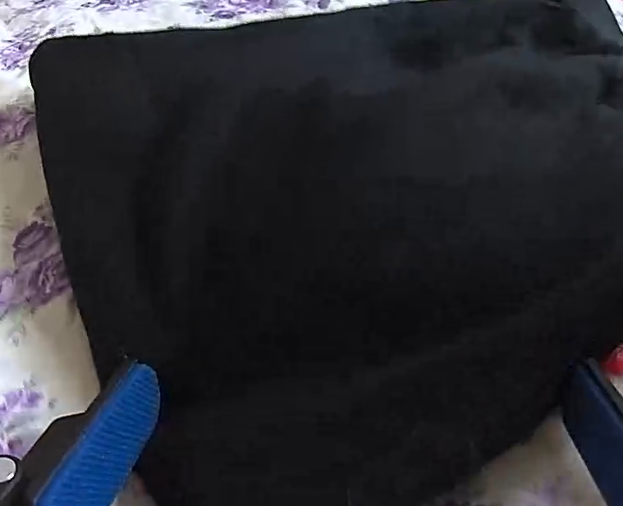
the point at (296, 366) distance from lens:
11.7 centimeters
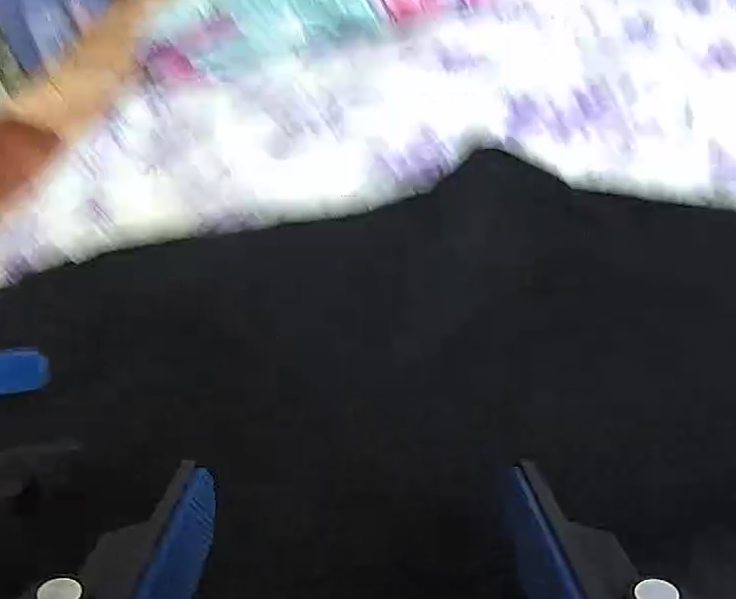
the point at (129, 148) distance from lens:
50.8 centimeters
